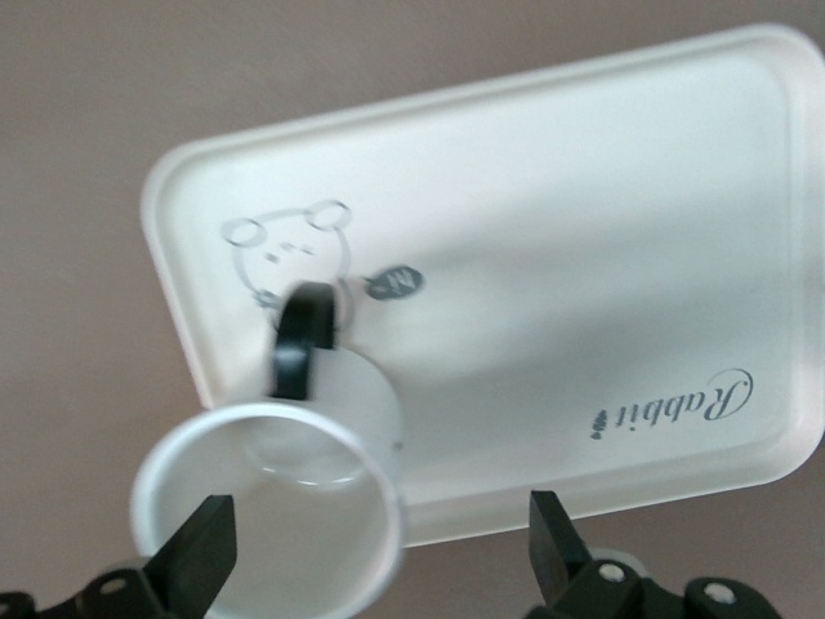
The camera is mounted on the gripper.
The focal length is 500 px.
Along the gripper's own axes, the black loop handle at (x=307, y=319) is offset from the fingertips by 3 cm left, 6 cm up and 2 cm forward.
The forward offset of the tray at (x=571, y=254) from the gripper's fingertips along the approach axis is 9 cm.
In the wrist camera image, the vertical offset of the tray at (x=571, y=254) from the gripper's pointing line is 8 cm up.
I need to move sideways to line up with the cup at (x=307, y=467), and the move is 5 cm left.
The side-to-side move that centers the gripper on the tray at (x=571, y=254) is 9 cm right.
